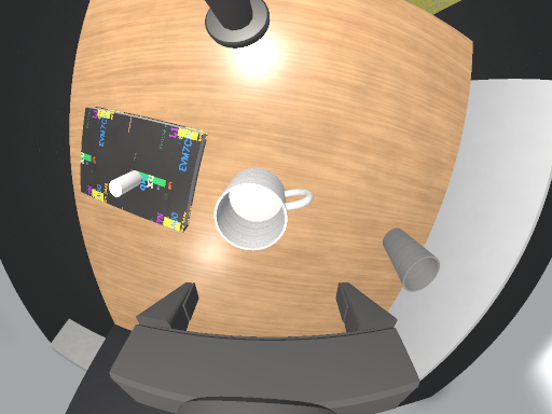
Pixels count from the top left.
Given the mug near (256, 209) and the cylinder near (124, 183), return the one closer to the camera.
cylinder

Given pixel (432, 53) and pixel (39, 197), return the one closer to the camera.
pixel (432, 53)

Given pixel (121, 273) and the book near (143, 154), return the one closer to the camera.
book near (143, 154)

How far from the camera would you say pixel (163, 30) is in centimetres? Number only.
23.8

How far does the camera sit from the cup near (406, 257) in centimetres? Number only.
28.4

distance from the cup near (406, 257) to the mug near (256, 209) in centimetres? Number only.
24.1

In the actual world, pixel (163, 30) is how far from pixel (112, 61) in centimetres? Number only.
10.7

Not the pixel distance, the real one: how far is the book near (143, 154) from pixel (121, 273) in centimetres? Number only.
30.8

